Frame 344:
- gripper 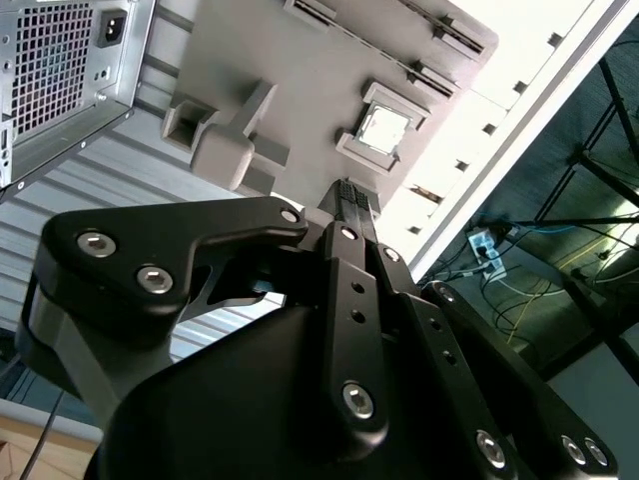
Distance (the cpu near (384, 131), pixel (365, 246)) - 22.7cm
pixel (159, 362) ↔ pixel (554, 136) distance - 137.3cm
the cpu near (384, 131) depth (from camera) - 33.6cm
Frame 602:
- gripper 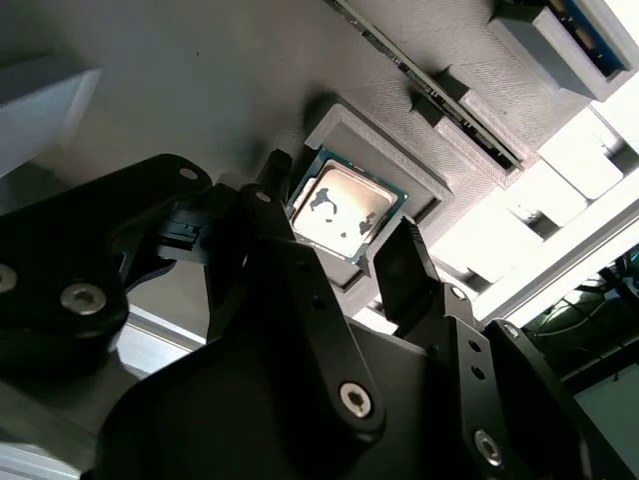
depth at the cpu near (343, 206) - 14.6cm
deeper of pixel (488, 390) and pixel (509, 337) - pixel (509, 337)
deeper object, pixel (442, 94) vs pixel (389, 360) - pixel (442, 94)
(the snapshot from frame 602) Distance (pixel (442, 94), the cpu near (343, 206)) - 5.2cm
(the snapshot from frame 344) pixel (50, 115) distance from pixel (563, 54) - 38.2cm
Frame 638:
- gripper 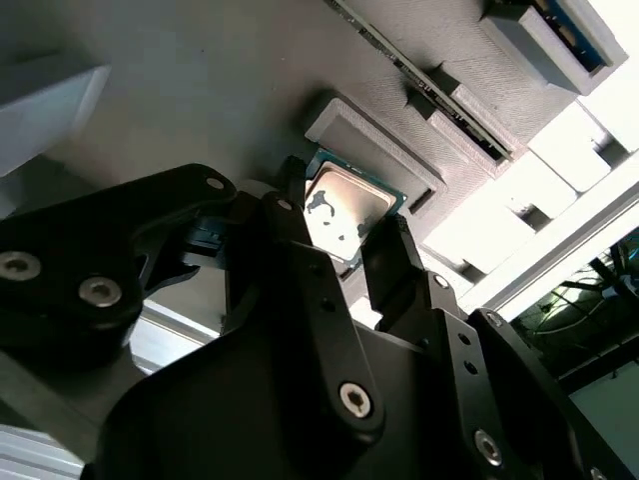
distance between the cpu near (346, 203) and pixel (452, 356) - 7.3cm
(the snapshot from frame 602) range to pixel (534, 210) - 17.4cm
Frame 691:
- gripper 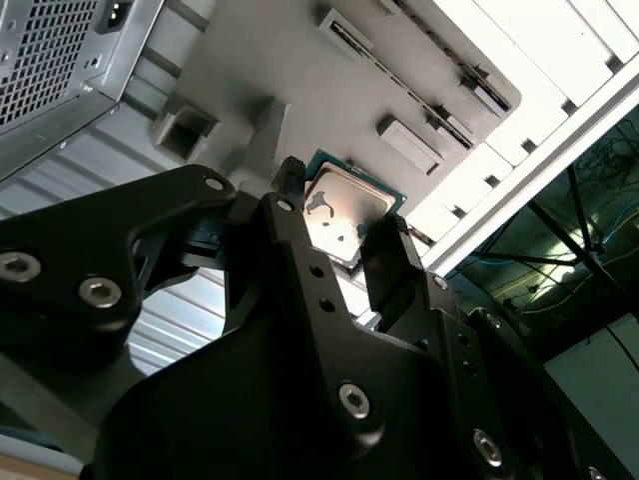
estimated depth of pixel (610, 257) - 143.5cm
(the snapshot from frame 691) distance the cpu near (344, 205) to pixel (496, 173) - 25.4cm
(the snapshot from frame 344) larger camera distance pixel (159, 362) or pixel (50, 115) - pixel (50, 115)
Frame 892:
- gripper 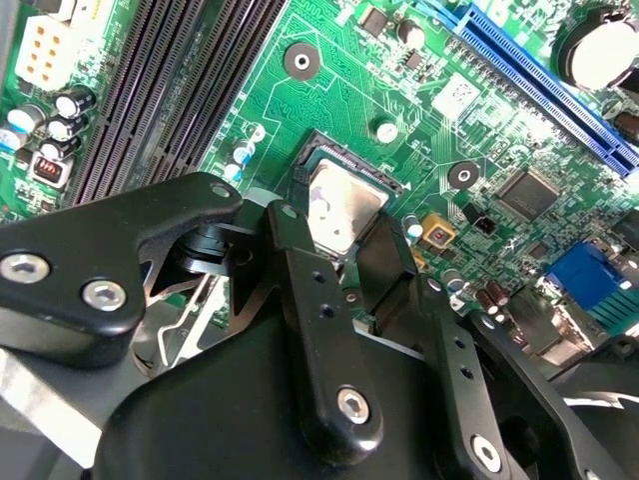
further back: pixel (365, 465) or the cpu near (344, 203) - the cpu near (344, 203)
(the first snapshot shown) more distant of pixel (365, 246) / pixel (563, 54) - pixel (563, 54)
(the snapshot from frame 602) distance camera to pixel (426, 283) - 12.3cm
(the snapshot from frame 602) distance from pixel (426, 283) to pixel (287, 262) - 5.5cm
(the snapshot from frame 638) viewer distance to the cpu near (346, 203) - 14.5cm
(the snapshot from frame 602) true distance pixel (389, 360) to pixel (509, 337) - 4.7cm
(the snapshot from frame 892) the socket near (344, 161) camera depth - 14.6cm
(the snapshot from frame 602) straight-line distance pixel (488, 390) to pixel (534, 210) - 11.9cm
